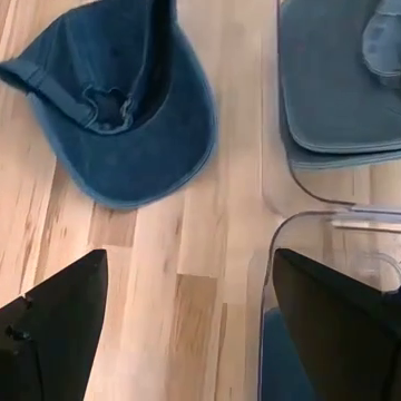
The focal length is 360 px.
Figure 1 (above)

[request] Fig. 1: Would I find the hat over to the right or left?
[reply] left
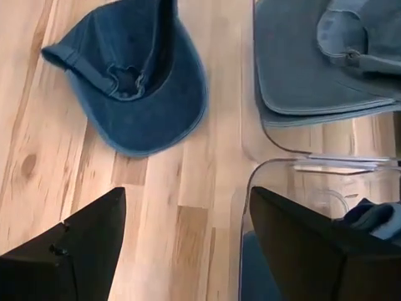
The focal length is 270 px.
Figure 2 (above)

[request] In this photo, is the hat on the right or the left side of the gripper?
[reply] left
